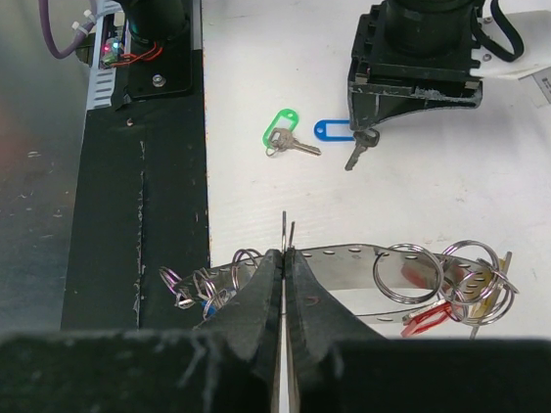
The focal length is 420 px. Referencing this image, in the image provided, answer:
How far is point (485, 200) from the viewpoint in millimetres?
368

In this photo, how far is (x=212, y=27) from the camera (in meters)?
0.49

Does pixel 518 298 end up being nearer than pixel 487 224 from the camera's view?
Yes

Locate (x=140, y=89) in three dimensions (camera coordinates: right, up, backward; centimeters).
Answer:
(-14.3, 12.4, -45.3)

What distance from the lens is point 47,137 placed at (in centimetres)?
44.4

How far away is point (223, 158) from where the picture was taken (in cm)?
41.3

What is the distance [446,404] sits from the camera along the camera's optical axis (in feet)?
0.10

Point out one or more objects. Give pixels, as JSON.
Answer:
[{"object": "keyring", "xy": [379, 274]}, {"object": "red tag", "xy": [426, 317]}]

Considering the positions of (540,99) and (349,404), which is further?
(540,99)

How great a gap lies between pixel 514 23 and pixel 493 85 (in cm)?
14.4

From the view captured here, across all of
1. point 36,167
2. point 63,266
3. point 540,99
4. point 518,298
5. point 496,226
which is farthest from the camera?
point 36,167

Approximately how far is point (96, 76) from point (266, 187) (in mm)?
244

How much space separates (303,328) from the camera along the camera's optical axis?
80mm

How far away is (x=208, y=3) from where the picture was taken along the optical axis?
510 millimetres

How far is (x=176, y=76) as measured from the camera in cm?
45.7

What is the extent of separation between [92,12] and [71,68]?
94 mm

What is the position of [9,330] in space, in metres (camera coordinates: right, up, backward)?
(-0.224, -0.104, -0.359)

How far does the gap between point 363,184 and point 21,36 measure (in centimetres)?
44.7
